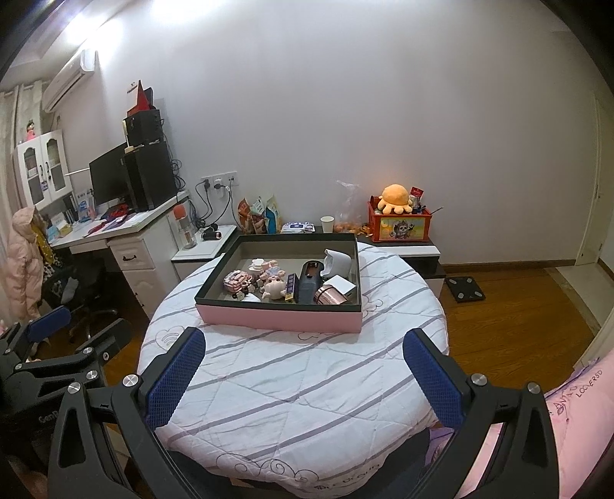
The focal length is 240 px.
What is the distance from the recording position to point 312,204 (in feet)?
4.52

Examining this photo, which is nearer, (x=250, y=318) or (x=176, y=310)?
(x=250, y=318)

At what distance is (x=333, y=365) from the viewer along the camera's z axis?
1.025ft

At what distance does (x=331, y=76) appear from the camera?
965 mm

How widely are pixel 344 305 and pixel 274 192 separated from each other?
1.15 m

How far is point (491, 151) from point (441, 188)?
49.0cm

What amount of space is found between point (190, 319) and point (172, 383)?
0.38 meters

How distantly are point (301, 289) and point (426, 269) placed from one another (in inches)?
37.76

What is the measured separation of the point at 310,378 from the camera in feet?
0.97

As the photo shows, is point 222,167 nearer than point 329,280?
No

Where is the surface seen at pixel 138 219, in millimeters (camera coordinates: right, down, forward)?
(-852, -224, 999)

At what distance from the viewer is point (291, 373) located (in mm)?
308

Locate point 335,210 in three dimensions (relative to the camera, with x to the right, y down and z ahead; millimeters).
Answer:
(198, -314, 1376)

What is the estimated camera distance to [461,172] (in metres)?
1.15

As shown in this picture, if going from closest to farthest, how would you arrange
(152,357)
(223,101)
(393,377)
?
(393,377), (152,357), (223,101)

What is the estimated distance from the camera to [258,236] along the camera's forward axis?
0.56 metres

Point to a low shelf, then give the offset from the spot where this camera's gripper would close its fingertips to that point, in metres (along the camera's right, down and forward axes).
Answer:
[418,250], offset (0.595, -0.103, 0.991)

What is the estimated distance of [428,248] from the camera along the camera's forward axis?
1122 millimetres
